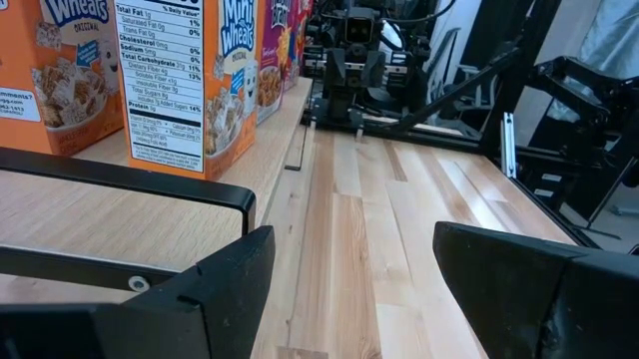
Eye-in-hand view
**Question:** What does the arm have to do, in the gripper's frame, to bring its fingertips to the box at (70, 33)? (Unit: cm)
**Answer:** left 12.6, up 7.0, forward 6.4

